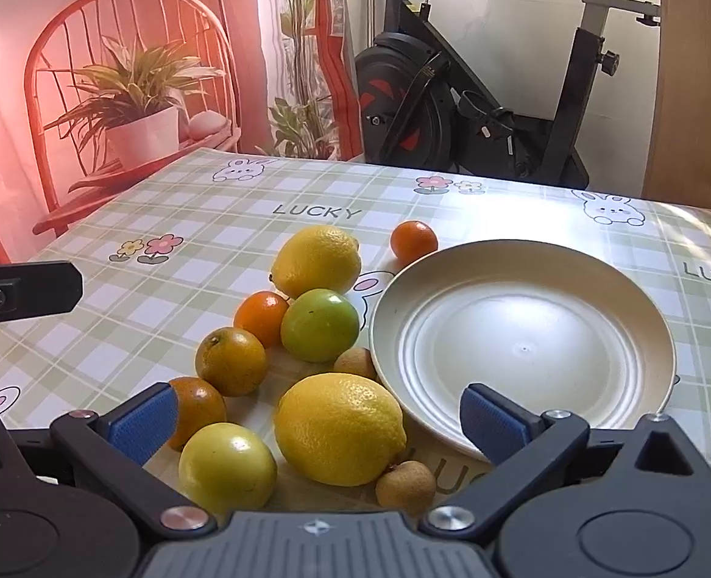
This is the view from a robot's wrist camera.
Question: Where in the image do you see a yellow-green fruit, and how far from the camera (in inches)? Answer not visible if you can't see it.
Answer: x=227, y=465, 7.2 in

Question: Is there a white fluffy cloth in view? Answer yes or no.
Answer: No

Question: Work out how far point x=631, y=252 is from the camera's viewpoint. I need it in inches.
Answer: 13.6

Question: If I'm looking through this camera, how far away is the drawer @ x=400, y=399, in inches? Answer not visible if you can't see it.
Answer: not visible

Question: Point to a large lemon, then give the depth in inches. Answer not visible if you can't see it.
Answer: x=339, y=428, 7.5 in

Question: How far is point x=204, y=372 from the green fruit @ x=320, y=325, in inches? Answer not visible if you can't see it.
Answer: 2.8

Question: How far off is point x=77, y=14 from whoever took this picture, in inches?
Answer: 20.3

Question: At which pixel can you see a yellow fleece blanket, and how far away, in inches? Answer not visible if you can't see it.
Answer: not visible

